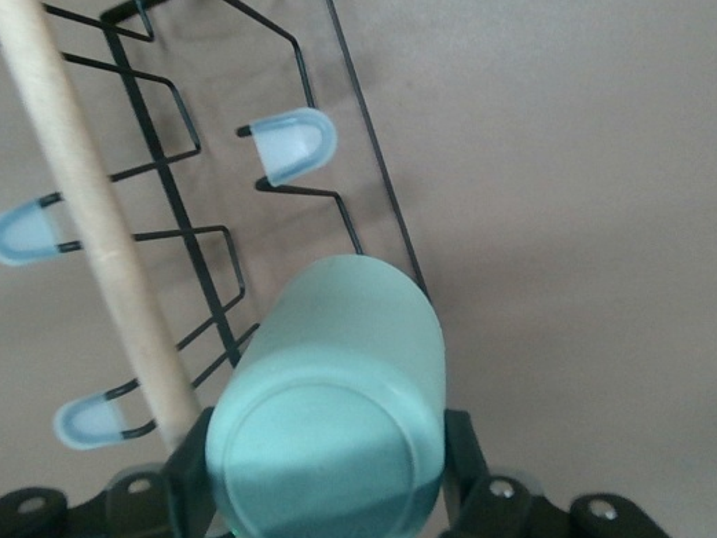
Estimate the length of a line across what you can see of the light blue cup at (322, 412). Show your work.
True size ≈ 5.1 cm
Opposite edges: (213, 412), (442, 412)
Apparent size = 442 − 213 = 229 px
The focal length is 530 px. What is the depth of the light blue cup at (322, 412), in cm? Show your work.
Distance = focal length × true size / apparent size = 530 × 5.1 / 229 = 11.8 cm
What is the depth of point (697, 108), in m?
0.284
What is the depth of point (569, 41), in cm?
28.6
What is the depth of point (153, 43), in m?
0.314
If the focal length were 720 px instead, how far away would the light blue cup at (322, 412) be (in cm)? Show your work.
Distance = focal length × true size / apparent size = 720 × 5.1 / 229 = 16.0 cm
